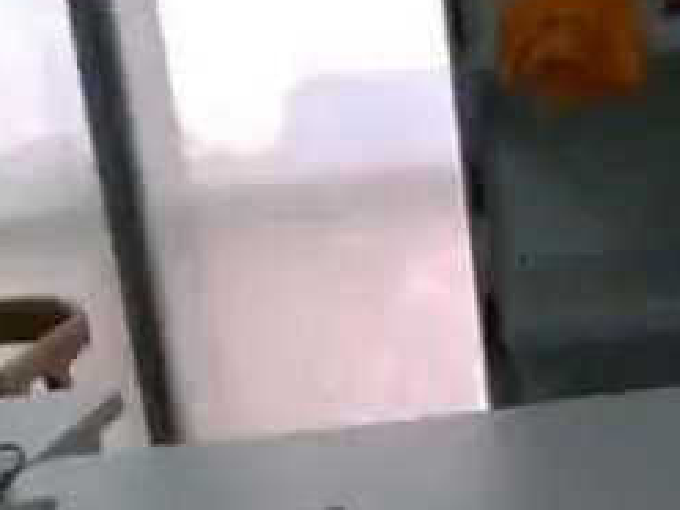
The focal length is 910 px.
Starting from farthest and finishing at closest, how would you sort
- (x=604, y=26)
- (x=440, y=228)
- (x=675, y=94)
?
(x=440, y=228) > (x=675, y=94) > (x=604, y=26)

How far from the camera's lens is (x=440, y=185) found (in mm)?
1729

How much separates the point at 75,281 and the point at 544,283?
1.01 meters

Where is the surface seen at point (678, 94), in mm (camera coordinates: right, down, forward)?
(564, -268, 1457)

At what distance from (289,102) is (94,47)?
38.6 cm

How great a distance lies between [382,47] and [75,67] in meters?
0.60

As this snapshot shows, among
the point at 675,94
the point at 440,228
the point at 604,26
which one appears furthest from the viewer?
the point at 440,228

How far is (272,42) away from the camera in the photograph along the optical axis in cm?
176.7

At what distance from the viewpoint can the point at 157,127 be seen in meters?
1.84

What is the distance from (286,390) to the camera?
1.87m

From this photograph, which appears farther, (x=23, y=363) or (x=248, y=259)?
(x=248, y=259)

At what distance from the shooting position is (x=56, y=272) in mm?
1932

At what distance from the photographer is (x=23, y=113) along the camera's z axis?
189.3 cm

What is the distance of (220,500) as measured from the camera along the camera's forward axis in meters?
0.56

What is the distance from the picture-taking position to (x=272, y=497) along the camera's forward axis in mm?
552

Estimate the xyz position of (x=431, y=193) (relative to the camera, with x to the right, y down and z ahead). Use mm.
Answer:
(181, -117, 1737)

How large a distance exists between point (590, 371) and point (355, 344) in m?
0.51

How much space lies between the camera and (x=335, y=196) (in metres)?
1.78

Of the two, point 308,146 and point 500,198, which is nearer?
point 500,198

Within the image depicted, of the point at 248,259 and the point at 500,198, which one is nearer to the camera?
the point at 500,198

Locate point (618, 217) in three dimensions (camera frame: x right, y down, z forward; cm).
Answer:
(47.6, -6.4, 150.1)

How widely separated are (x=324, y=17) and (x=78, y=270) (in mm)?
712

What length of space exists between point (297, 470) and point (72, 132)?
1.43 m
